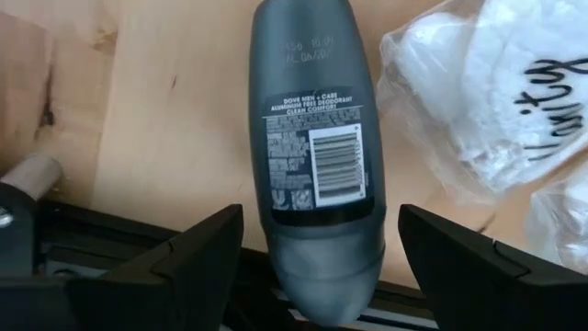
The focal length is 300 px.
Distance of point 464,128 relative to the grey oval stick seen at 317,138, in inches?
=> 2 in
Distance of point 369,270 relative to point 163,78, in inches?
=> 4 in
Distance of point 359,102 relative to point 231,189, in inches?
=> 3 in
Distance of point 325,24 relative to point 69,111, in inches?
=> 4 in
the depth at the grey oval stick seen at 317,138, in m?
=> 0.08 m
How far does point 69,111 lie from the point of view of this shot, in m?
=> 0.10 m
